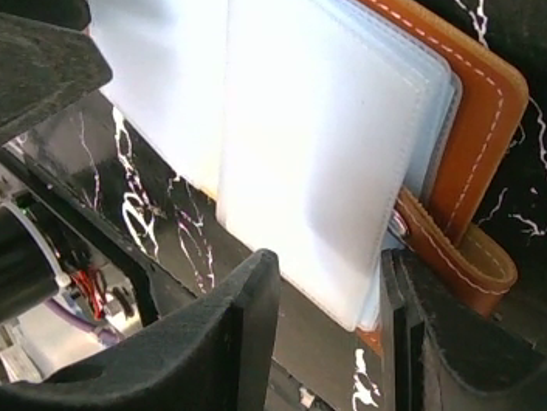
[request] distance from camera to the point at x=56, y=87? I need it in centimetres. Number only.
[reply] 14.8
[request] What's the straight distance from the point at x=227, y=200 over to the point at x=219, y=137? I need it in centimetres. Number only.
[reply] 2.2
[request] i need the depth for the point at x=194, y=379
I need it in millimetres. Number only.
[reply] 73
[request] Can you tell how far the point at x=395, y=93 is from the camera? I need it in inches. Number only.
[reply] 4.4
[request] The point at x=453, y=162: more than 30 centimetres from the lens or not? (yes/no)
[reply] No
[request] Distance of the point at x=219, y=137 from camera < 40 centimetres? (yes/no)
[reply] Yes
